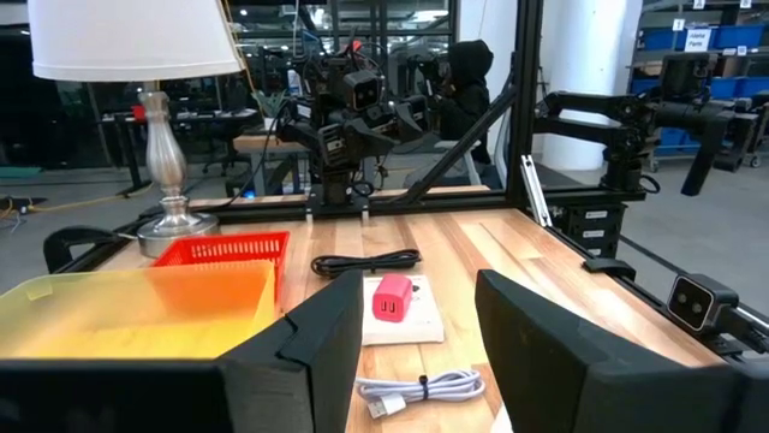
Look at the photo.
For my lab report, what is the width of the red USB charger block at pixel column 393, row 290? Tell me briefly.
That'd be about 1.5 inches.
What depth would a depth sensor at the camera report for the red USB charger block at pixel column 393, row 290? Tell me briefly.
About 15.5 inches.
